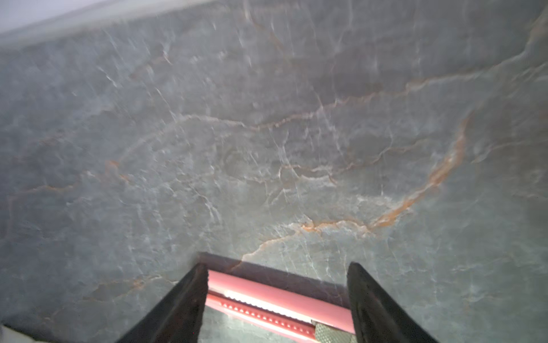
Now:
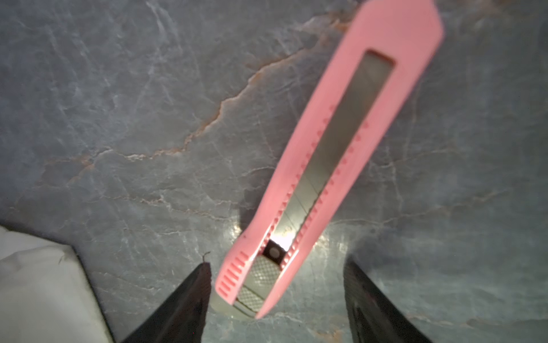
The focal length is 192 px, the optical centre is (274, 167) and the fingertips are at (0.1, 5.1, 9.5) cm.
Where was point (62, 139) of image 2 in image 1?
[122, 267]
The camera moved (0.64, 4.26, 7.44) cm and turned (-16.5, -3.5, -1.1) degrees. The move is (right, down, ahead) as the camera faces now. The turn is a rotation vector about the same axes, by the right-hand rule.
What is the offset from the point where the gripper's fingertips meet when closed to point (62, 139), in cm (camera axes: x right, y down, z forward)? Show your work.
Match in image 1: (122, 267)
Lens distortion: small
Without the rotation = (122, 267) rotated by (16.5, 3.5, 1.1) degrees = (152, 199)
Disparity in x = 152 − 62 = 90 px
Pixels from centre = 152 − 274 = -122 px
Depth = (focal length × move right − pixels from centre × move ahead) ÷ disparity = (192 × 0.64 − (-122) × 7.44) ÷ 90 = (122.88 − (-907.68)) ÷ 90 = 1030.56 ÷ 90 = 11.5 cm
Right of the camera ≈ -12.8 cm
Down from the camera ≈ -1.5 cm
From the fingertips = (right, down, depth) − fingertips = (-12.8, -1.5, 11.5) − (0.1, 5.1, 9.5) = (-12.9, -6.6, 2.0) cm
Between the fingers? no
